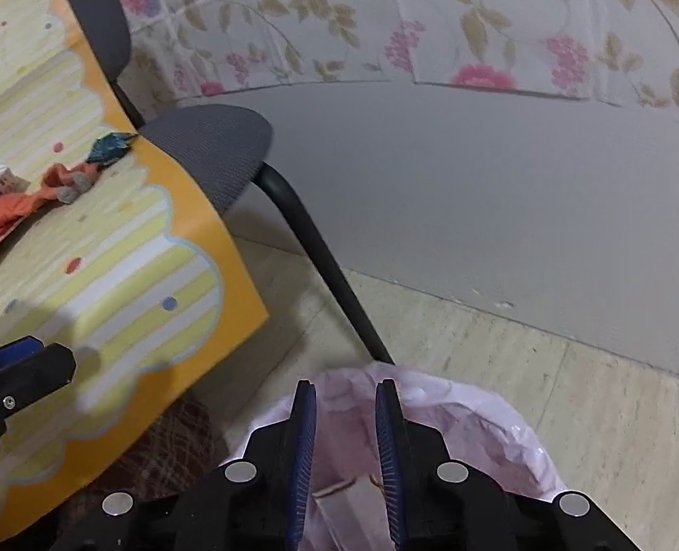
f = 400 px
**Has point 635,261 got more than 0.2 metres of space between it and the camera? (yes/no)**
Yes.

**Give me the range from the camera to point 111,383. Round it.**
0.23 metres.

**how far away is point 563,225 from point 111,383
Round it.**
0.51 metres.

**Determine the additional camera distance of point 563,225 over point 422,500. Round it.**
0.39 metres.

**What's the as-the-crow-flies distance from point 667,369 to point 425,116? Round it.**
0.55 metres.

